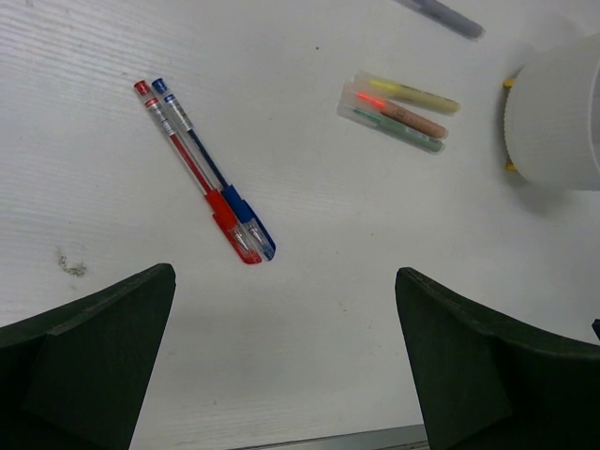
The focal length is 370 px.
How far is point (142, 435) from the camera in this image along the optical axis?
0.868ft

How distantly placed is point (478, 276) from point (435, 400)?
338 millimetres

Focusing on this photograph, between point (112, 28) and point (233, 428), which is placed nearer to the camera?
point (112, 28)

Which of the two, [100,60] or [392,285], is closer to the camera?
[100,60]

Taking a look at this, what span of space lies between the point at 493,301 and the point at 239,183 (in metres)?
0.328

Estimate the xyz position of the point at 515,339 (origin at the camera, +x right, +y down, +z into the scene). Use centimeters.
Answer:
(4.5, 2.2, 7.5)

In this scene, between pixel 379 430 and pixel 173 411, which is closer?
pixel 173 411

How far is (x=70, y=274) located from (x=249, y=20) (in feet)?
0.702

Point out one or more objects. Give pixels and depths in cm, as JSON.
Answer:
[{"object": "pens", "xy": [198, 170], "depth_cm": 25.6}]

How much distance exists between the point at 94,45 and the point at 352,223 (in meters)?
0.228

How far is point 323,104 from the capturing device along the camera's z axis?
0.297 m

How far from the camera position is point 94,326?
0.304ft

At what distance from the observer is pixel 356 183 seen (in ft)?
1.048

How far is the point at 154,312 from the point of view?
131mm

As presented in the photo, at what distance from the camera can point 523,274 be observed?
0.439 metres

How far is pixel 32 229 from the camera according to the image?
221mm

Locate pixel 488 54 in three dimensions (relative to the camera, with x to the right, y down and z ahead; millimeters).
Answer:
(197, -180, 371)

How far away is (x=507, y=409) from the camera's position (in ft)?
0.230
